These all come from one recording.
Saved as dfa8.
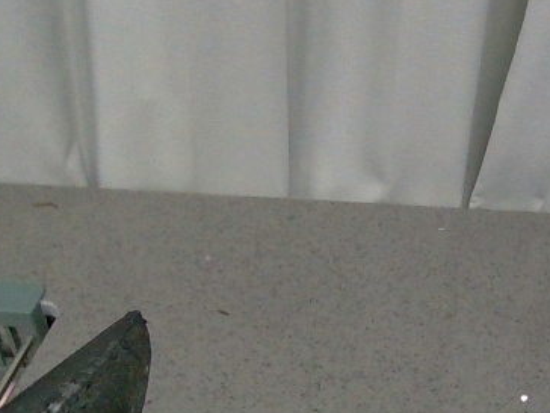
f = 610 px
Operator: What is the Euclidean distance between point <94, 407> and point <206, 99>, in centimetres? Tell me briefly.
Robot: Somewhere around 54.9 cm.
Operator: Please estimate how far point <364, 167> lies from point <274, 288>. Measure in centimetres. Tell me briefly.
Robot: Straight line: 17.8 cm.
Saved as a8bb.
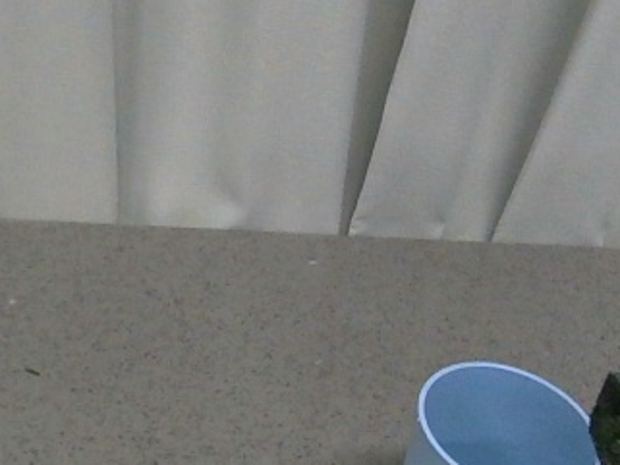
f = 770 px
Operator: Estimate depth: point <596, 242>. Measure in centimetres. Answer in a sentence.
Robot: Its depth is about 71.2 cm.
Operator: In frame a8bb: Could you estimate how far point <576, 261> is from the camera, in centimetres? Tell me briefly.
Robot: Maybe 69.6 cm.
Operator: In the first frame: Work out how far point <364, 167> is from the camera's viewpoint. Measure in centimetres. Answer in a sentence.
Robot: The depth is 63.8 cm.
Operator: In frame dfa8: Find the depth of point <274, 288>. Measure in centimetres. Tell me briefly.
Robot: Depth: 54.0 cm.
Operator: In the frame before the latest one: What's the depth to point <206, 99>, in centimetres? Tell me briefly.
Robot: Close to 61.2 cm.
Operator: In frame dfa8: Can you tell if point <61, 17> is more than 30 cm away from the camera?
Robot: yes
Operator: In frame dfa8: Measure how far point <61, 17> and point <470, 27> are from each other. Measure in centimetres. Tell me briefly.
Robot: Best guess: 38.8 cm.
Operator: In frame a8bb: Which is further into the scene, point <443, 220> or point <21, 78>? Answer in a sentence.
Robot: Point <443, 220> is the more distant one.
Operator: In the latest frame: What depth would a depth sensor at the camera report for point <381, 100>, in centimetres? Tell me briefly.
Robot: 62.3 cm or so.
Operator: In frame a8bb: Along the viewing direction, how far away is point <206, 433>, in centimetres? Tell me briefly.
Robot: Looks like 46.1 cm.
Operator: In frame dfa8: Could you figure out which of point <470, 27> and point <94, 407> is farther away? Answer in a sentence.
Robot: Point <470, 27> lies farther out.
